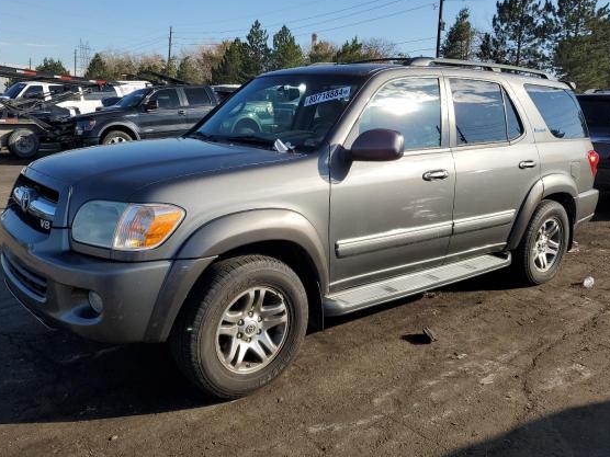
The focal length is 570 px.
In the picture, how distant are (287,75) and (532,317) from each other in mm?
2673

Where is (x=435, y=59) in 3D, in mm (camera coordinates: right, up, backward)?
(976, 1268, -4255)

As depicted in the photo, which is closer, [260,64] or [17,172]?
[17,172]

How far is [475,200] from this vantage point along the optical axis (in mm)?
4237

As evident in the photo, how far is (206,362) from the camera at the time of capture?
298cm

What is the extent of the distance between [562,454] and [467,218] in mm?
1882

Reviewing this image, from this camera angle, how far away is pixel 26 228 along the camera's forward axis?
10.5 ft

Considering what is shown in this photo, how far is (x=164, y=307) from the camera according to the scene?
9.28ft

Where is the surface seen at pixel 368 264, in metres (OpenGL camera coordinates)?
(0.41, -0.23, -3.67)

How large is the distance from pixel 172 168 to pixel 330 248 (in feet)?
3.38

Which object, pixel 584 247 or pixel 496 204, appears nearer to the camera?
pixel 496 204

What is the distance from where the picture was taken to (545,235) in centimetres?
512

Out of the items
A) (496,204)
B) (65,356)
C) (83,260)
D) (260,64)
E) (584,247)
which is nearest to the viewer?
(83,260)

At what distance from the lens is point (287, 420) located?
119 inches

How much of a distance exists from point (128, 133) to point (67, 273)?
34.1ft

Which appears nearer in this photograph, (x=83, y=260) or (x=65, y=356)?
(x=83, y=260)

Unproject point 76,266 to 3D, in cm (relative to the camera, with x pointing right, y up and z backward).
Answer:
(-110, -18, -277)

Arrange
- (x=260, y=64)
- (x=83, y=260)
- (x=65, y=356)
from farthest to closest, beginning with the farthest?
1. (x=260, y=64)
2. (x=65, y=356)
3. (x=83, y=260)

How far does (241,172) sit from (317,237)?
0.59 m

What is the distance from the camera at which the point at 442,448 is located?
279 cm

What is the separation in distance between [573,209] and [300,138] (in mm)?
3088

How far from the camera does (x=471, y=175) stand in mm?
4161

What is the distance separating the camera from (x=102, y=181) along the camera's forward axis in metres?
2.94
